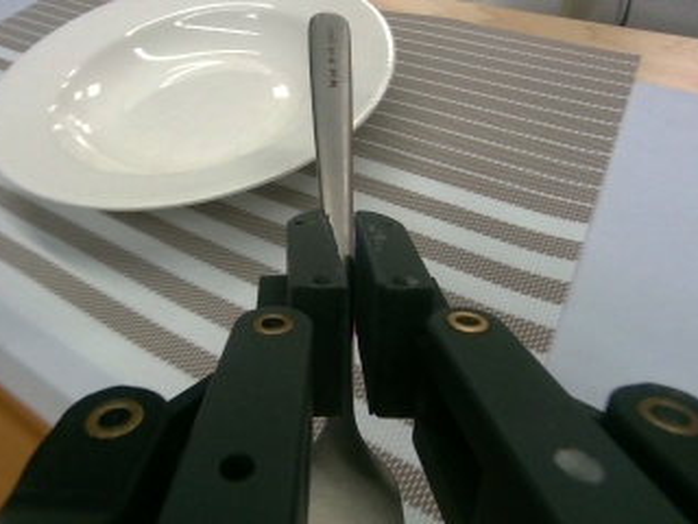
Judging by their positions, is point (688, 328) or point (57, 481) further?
point (688, 328)

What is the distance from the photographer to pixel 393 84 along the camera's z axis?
0.284 meters

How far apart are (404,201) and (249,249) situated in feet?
0.245

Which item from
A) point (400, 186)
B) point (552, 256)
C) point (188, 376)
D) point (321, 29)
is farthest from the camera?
point (400, 186)

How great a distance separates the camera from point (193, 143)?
0.247m

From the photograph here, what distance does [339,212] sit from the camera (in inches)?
4.40

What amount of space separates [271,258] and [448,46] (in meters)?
0.195

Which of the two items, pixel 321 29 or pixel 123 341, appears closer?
pixel 321 29

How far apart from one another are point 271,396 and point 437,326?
3.0 cm

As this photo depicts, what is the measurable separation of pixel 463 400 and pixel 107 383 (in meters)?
0.154

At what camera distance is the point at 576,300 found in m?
0.189

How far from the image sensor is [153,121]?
0.261 meters

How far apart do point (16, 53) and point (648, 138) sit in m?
0.415

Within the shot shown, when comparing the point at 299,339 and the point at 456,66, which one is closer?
the point at 299,339

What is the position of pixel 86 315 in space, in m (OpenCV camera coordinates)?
(-0.111, 0.023, 0.189)

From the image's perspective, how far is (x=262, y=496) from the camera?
0.044m

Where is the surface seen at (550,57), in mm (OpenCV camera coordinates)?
(120, -123, 295)

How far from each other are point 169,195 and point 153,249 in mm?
40

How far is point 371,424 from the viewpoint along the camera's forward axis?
0.527ft

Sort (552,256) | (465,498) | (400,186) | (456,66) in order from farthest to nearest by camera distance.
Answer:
(456,66) > (400,186) > (552,256) > (465,498)

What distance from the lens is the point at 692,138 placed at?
9.61 inches

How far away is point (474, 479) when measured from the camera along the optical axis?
0.217ft

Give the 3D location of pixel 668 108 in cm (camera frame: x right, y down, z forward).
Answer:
(16.5, -8.0, 26.0)
